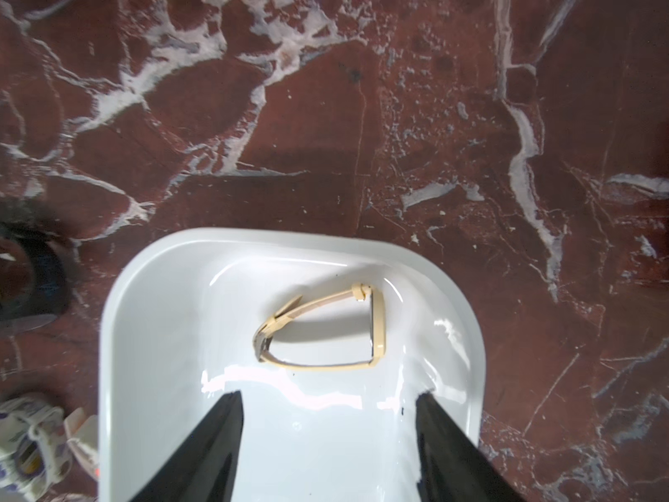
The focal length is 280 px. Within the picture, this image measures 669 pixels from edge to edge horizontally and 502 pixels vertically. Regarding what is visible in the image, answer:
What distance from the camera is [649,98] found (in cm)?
16.9

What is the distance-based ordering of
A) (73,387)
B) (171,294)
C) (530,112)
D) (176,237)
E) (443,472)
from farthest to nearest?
(73,387), (530,112), (171,294), (176,237), (443,472)

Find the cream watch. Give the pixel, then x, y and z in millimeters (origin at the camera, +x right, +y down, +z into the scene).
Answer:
[379,331], at (23, 39, 149)

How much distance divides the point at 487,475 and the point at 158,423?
6.60 inches

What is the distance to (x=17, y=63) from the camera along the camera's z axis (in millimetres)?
174

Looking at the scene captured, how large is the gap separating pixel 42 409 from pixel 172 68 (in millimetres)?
232

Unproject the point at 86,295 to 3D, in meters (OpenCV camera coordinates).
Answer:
(-0.170, 0.028, 0.187)

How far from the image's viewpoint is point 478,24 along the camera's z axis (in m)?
0.167

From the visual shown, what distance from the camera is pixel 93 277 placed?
18.6 centimetres

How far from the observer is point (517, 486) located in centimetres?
19.2

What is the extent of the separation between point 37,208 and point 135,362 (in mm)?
137

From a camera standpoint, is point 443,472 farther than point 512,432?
No

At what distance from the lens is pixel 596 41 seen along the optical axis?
0.545 feet

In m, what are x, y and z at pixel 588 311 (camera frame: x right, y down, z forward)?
(0.156, 0.035, 0.181)

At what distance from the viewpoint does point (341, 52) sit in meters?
0.169

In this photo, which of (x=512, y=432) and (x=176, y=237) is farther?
(x=512, y=432)

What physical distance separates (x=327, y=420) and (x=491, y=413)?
0.107 meters

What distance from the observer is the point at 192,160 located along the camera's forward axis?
0.580 ft
